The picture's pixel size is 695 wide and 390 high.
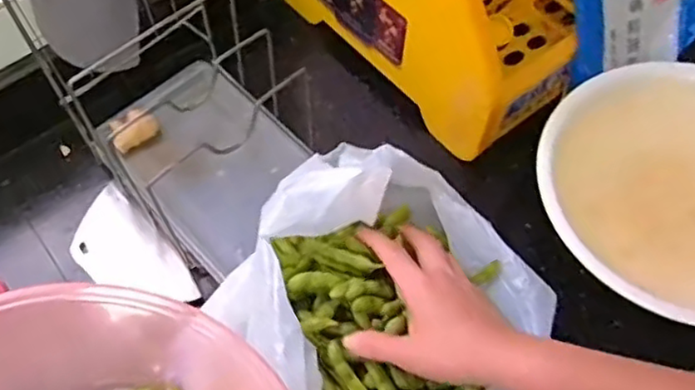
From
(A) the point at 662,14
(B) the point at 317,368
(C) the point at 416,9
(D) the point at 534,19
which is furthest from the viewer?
(D) the point at 534,19

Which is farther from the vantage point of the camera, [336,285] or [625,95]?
[625,95]

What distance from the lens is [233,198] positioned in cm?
65.2

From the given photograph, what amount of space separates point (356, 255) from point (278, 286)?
6.2 cm

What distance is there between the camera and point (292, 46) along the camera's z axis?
783mm

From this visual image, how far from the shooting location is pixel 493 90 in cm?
58.3

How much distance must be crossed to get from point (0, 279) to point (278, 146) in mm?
304

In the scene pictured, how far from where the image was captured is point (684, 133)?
2.151 ft

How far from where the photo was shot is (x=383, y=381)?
0.474m

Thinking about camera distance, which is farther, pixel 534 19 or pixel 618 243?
pixel 534 19

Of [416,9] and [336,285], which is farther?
[416,9]

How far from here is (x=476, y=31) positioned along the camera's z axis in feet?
1.829

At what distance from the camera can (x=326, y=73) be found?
770mm

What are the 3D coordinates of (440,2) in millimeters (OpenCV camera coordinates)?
(76, -162, 567)

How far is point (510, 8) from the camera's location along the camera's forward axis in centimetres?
75.2

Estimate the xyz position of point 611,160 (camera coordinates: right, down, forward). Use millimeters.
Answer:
(248, -33, 655)

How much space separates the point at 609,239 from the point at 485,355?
291 millimetres

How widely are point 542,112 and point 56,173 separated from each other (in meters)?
0.511

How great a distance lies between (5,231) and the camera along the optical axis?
2.154 ft

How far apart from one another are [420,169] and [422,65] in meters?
0.139

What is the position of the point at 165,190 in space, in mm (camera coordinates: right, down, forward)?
(-185, -5, 653)

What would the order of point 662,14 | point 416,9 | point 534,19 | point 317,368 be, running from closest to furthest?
point 317,368, point 416,9, point 662,14, point 534,19

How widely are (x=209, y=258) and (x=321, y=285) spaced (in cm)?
15.1
